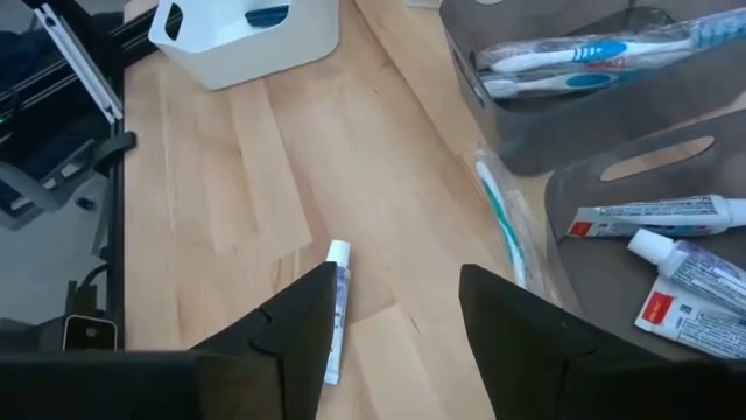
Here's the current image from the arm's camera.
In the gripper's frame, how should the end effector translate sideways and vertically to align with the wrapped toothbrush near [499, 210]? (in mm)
right 85 mm and down 41 mm
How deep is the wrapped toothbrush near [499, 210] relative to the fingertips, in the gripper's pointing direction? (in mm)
167 mm
